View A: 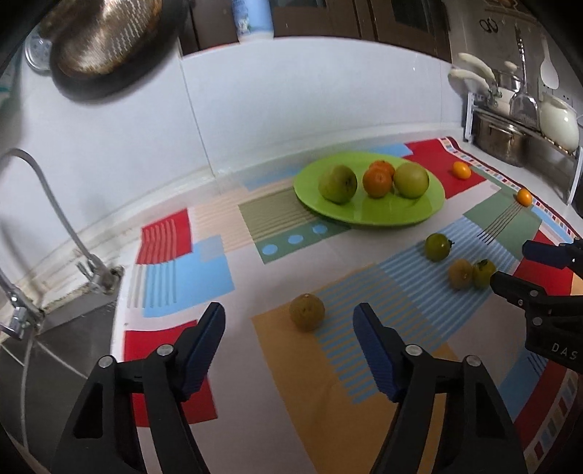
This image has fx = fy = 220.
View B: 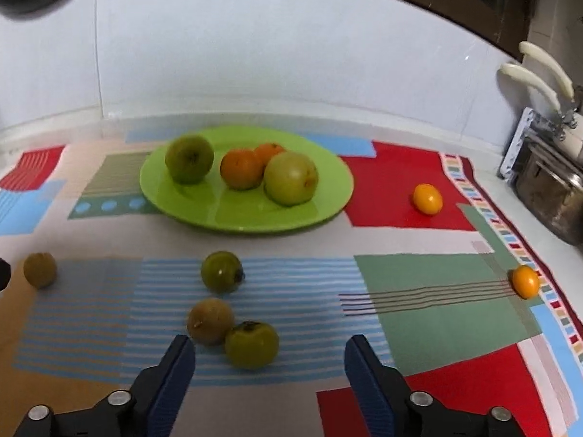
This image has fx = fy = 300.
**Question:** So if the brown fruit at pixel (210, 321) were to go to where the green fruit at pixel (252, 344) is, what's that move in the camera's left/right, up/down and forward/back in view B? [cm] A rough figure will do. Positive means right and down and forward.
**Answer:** [+2, +1, -1]

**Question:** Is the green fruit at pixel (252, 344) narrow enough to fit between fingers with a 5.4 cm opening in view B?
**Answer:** Yes

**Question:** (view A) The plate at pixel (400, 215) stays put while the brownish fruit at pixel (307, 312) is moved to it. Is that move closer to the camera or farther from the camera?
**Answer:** farther

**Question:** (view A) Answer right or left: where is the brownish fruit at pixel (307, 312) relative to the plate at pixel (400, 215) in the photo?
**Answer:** left

